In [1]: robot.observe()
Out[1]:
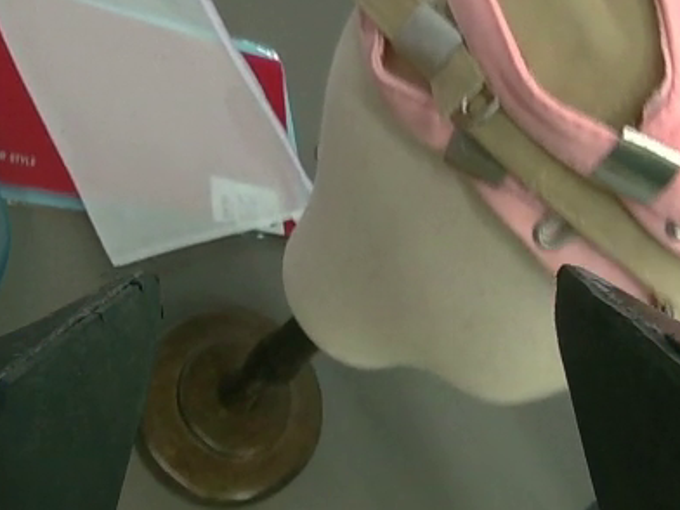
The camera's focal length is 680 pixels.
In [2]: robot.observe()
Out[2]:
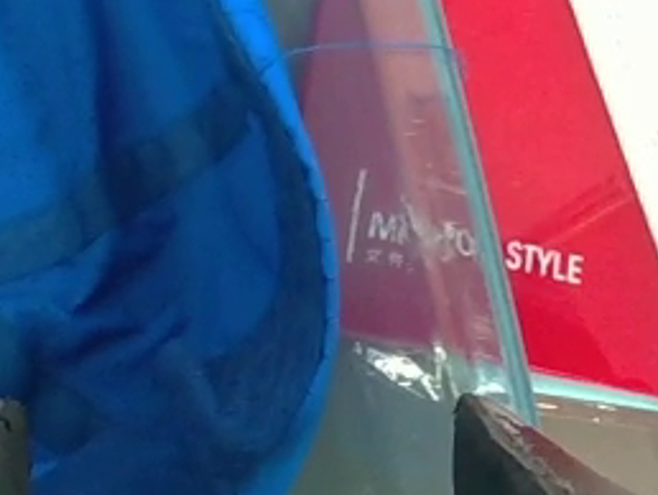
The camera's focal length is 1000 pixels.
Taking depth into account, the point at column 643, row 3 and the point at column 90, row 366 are 0.168 m apart.
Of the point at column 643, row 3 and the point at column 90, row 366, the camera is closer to the point at column 90, row 366.
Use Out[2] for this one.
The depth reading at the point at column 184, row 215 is 0.224 m.
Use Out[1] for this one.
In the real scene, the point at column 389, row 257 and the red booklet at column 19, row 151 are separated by 0.398 m, point to point.
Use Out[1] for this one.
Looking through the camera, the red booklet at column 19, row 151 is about 0.551 m away.
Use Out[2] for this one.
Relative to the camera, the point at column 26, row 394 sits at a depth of 0.206 m.
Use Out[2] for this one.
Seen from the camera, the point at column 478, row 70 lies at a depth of 0.248 m.
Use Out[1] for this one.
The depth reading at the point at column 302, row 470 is 0.556 m.
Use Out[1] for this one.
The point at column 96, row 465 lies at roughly 0.118 m from the camera.
